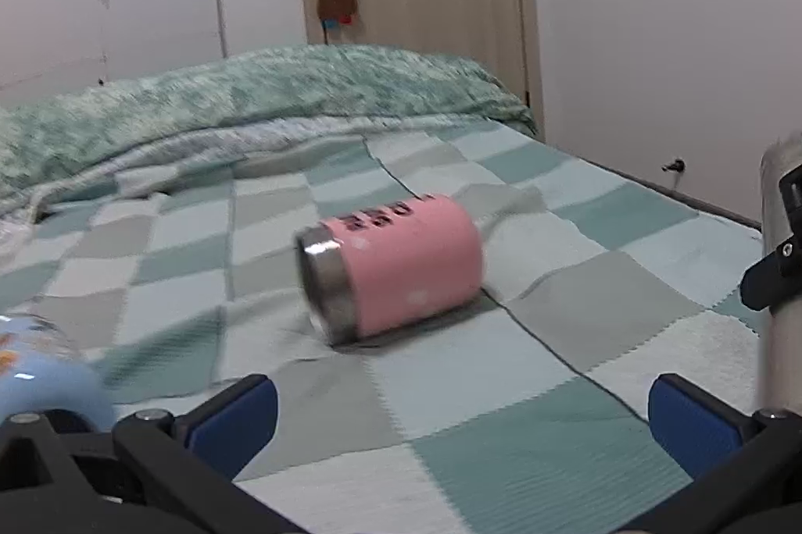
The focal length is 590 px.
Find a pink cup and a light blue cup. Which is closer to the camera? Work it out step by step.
Pink cup: pixel (392, 276), depth ≈ 35.8 cm
Light blue cup: pixel (32, 374), depth ≈ 21.5 cm
Compare the depths: 21.5 < 35.8
Closer to the camera: light blue cup
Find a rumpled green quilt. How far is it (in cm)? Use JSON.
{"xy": [153, 112], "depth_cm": 81.2}
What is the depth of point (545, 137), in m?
2.460
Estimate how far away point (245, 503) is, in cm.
6.9
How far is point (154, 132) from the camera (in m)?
0.792
